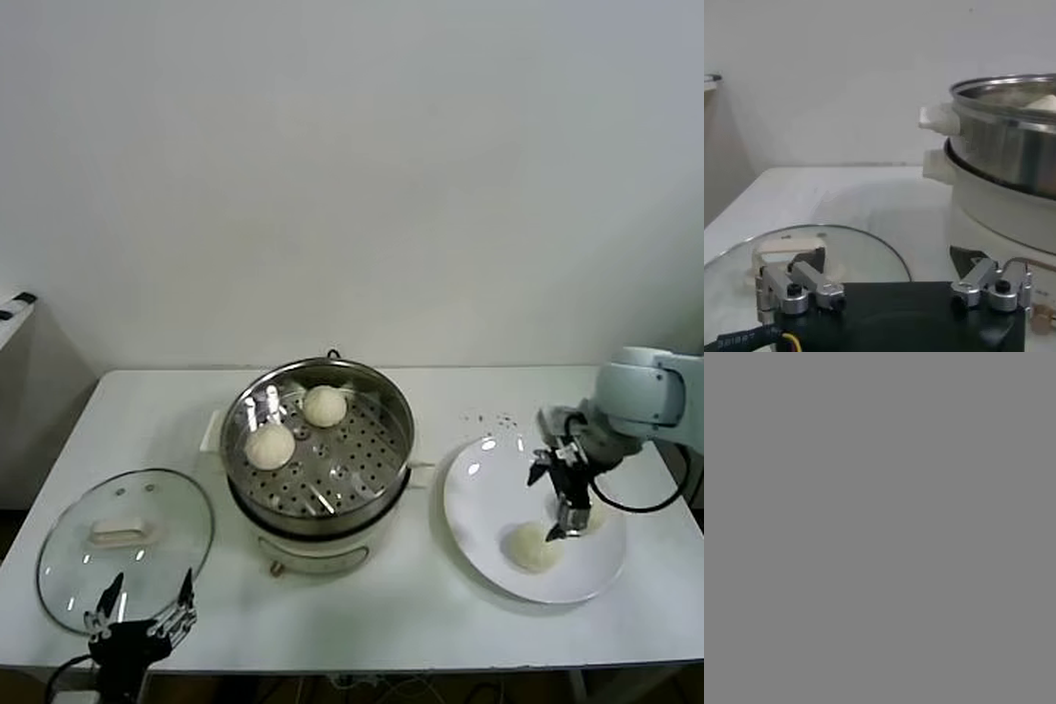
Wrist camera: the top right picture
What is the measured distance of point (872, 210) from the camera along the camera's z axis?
0.555 m

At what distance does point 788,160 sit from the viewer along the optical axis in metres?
0.756

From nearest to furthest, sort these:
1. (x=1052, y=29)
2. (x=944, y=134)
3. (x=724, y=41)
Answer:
(x=944, y=134)
(x=1052, y=29)
(x=724, y=41)

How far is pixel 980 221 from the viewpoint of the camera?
0.341 meters

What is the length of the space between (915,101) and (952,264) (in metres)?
0.388

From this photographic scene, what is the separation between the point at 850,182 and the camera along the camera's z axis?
66.4cm

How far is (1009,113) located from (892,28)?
0.447 metres

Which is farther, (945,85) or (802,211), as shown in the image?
(945,85)

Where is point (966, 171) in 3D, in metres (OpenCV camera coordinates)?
(0.090, -0.004, 0.329)

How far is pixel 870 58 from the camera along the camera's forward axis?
65.9 cm

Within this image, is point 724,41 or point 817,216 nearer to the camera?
point 817,216

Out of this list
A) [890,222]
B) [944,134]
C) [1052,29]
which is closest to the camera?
[944,134]

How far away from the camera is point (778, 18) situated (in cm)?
64.0

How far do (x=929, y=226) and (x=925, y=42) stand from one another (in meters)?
0.376

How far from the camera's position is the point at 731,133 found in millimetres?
736

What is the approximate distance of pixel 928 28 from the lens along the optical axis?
628mm

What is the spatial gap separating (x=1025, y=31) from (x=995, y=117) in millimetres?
444

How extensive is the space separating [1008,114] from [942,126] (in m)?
0.088

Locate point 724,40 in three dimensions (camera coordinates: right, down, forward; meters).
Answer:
(-0.333, -0.289, 0.662)

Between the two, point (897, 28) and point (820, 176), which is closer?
point (897, 28)

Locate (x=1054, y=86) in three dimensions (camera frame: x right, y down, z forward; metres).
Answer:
(0.245, -0.126, 0.447)

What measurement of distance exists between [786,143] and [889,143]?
0.245m

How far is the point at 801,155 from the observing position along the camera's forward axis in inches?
29.51
